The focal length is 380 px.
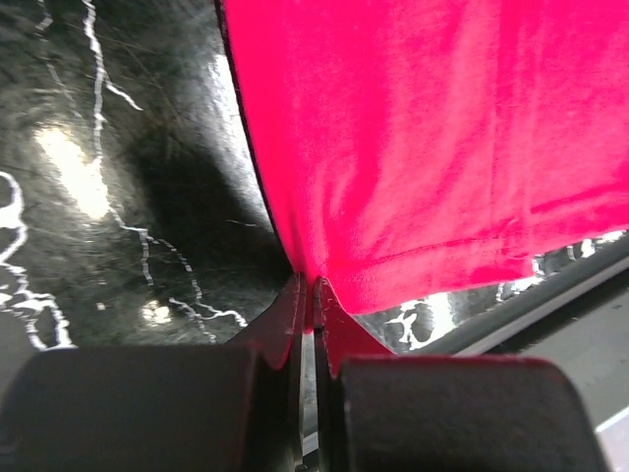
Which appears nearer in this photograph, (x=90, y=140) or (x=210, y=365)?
(x=210, y=365)

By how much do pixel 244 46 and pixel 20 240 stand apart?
89 mm

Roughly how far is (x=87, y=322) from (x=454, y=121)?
0.151 m

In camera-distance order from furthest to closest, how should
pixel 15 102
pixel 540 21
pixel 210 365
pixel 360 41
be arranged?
pixel 540 21
pixel 360 41
pixel 15 102
pixel 210 365

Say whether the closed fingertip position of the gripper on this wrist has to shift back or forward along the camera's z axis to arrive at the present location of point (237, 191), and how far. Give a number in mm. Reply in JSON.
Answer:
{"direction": "back", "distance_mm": 18}

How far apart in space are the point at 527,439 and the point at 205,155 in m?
0.115

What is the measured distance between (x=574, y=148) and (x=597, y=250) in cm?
7.7

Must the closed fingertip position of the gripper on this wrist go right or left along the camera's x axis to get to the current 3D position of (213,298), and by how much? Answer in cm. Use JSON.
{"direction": "left", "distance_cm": 3.6}

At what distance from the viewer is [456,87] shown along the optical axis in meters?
0.141

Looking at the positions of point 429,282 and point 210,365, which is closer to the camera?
point 210,365

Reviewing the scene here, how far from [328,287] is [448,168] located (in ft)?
0.224

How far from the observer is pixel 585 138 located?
170 millimetres

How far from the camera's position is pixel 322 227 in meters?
0.140

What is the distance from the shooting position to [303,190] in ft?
0.434

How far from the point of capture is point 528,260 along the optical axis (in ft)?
0.577

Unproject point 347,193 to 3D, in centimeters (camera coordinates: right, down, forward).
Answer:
(1.1, -1.7, 14.0)

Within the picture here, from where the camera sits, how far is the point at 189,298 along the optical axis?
0.456ft

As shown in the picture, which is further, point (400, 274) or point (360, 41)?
point (400, 274)

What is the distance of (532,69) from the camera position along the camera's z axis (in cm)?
15.0

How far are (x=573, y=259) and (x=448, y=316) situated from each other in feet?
0.273

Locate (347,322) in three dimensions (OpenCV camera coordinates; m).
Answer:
(0.008, 0.021, 0.099)

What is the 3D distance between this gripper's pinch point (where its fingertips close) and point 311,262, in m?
0.013

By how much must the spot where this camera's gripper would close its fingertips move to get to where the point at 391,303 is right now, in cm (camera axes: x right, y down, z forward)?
(3.4, 0.7, 1.1)

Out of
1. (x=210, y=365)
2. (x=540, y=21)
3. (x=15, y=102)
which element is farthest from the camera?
(x=540, y=21)

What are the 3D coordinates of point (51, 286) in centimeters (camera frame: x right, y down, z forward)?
(-8.4, 1.5, 12.1)

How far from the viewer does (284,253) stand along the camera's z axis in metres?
0.146

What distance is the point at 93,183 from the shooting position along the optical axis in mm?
115
